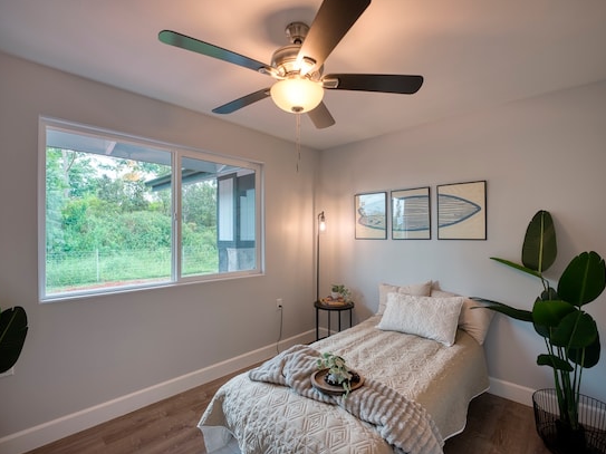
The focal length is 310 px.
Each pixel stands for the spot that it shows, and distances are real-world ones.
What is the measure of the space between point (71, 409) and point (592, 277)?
3.50 m

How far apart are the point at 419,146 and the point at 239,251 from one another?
7.17 ft

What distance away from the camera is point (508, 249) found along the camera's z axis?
2.59 m

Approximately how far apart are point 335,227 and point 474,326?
188cm

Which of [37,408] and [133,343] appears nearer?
[37,408]

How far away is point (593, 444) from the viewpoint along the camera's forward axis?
194cm

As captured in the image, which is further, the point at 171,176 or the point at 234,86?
the point at 171,176

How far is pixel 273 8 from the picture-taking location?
1.56 metres

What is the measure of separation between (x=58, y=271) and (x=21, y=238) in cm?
33

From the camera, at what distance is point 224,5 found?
61.0 inches

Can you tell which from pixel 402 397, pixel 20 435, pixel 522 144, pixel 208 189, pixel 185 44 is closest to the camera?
pixel 185 44

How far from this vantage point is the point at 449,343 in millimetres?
2380

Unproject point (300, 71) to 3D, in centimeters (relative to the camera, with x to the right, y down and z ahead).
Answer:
(-1, -78, 157)

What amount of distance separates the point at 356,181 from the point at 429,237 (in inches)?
43.1

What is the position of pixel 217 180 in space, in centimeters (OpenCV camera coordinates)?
(-87, -48, 319)

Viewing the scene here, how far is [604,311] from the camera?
7.10ft

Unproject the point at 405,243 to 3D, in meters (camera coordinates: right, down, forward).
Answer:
(1.09, 0.18, 3.24)

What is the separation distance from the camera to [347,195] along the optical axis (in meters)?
3.77

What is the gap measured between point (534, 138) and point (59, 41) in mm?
3398

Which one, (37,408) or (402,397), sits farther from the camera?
(37,408)

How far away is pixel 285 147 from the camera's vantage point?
3.69 m

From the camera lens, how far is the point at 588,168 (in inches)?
88.4

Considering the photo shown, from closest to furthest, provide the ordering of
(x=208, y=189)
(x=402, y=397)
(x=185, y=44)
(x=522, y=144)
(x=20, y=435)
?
(x=185, y=44) → (x=402, y=397) → (x=20, y=435) → (x=522, y=144) → (x=208, y=189)
